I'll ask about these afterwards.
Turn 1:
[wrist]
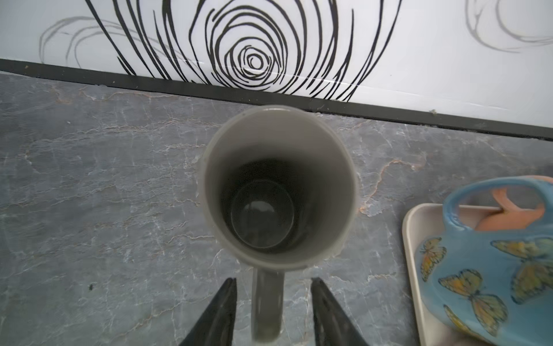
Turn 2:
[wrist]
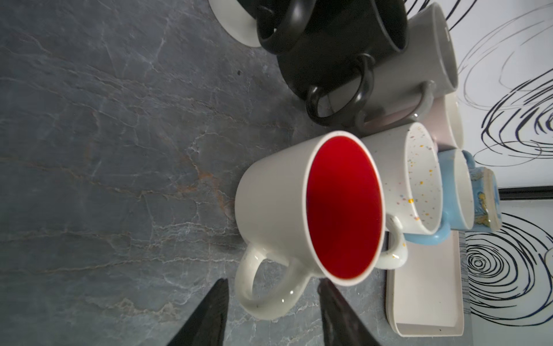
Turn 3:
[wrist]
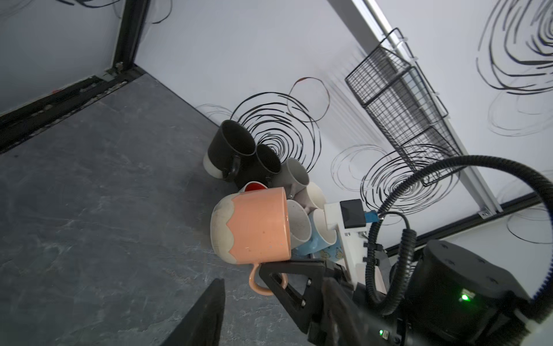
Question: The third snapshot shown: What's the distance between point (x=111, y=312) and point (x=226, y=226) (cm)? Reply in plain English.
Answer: The distance of point (x=111, y=312) from point (x=226, y=226) is about 16 cm.

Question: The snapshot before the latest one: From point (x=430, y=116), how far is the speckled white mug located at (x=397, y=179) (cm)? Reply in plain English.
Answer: The Euclidean distance from point (x=430, y=116) to the speckled white mug located at (x=397, y=179) measures 13 cm.

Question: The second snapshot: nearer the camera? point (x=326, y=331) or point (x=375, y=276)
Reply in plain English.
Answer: Depth-wise, of point (x=326, y=331) and point (x=375, y=276), the nearer is point (x=326, y=331).

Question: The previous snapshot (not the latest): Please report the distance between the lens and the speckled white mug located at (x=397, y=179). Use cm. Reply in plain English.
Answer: The distance from the camera to the speckled white mug located at (x=397, y=179) is 15 cm.

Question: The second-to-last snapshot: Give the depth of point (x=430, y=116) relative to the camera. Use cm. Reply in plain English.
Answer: From the lens, point (x=430, y=116) is about 22 cm away.

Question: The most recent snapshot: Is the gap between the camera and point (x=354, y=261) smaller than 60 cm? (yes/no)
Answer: yes

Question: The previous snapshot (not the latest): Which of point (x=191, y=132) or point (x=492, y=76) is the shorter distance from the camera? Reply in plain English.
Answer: In the depth comparison of point (x=191, y=132) and point (x=492, y=76), the closer one is point (x=191, y=132).

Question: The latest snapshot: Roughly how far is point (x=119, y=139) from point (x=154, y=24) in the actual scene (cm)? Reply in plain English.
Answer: distance from point (x=119, y=139) to point (x=154, y=24) is roughly 29 cm

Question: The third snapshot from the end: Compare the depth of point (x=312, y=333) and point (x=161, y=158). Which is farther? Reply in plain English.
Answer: Comparing how far point (x=312, y=333) and point (x=161, y=158) are from the camera, the farther is point (x=161, y=158).

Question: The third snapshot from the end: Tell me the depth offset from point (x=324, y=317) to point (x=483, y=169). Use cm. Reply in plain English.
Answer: Point (x=483, y=169) is more remote from the camera than point (x=324, y=317) by 19 cm.

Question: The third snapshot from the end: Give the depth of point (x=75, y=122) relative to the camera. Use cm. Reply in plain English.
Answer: Point (x=75, y=122) appears at a camera distance of 20 cm.

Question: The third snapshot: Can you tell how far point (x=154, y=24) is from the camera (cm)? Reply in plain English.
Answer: Looking through the camera, point (x=154, y=24) is about 45 cm away.

